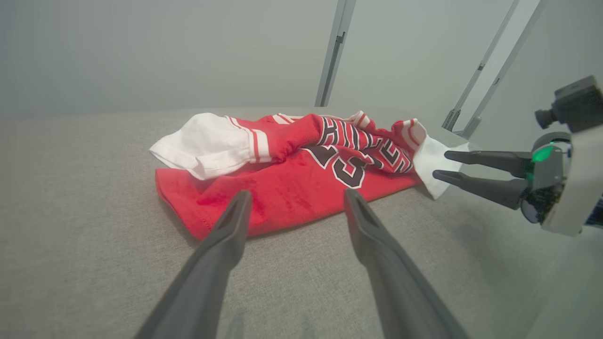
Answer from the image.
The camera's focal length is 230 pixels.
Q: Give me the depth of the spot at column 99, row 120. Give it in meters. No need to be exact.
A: 0.31
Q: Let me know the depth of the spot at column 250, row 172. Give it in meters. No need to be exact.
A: 0.22
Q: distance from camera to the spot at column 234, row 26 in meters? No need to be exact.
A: 0.61
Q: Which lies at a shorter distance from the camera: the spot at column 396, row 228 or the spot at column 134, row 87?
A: spot at column 396, row 228
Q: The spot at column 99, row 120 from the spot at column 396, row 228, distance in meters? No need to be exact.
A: 0.40
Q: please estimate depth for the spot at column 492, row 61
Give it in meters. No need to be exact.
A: 1.16
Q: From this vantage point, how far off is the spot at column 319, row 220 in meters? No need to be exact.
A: 0.23
